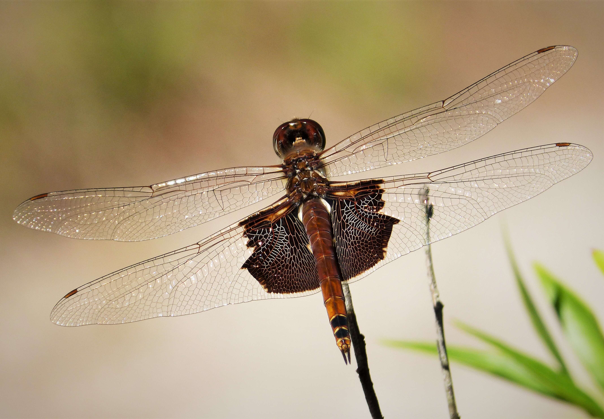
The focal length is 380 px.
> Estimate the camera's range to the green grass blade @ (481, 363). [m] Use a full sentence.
The green grass blade @ (481, 363) has a depth from the camera of 0.07 metres.
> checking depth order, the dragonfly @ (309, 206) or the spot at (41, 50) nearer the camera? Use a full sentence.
Comparing the dragonfly @ (309, 206) with the spot at (41, 50), the nearer to the camera is the dragonfly @ (309, 206).
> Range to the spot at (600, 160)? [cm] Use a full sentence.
The spot at (600, 160) has a depth from the camera of 9 centimetres.
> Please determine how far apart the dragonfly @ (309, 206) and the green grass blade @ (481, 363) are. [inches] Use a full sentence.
The distance of the dragonfly @ (309, 206) from the green grass blade @ (481, 363) is about 2 inches.
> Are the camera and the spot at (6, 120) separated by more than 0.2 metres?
no
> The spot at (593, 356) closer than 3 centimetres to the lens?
no
